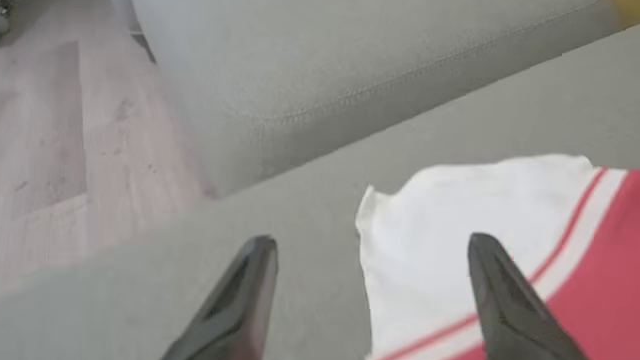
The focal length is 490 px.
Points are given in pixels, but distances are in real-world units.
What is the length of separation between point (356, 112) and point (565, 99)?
0.730 ft

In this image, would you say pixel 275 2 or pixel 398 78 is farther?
pixel 275 2

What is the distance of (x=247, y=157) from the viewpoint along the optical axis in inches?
21.20

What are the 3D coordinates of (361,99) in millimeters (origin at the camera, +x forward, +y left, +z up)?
(523, -45, 85)

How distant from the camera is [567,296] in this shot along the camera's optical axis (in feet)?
0.651

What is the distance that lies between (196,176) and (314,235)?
33.16 inches

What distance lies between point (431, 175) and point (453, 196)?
25 mm

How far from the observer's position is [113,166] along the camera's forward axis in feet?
3.933

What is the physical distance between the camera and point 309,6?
673 millimetres

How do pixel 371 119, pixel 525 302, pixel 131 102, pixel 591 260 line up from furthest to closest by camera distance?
pixel 131 102 → pixel 371 119 → pixel 591 260 → pixel 525 302

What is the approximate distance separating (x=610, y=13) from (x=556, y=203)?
0.541 meters

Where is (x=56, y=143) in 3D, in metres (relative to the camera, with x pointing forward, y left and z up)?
(1.353, 0.687, 0.094)

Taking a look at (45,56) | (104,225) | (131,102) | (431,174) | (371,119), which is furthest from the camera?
(45,56)

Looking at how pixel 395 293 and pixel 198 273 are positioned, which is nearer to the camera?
pixel 395 293

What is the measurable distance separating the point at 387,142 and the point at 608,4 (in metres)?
0.482

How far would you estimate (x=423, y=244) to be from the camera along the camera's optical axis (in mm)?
247

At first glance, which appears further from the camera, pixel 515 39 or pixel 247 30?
pixel 247 30

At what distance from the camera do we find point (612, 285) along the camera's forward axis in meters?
0.195

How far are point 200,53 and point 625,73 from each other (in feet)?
1.699

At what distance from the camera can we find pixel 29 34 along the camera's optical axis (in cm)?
227.5

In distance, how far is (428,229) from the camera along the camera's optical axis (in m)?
0.253

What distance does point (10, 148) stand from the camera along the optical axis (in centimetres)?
138.8

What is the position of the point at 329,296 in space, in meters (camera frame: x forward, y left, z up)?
(0.243, -0.005, -0.059)
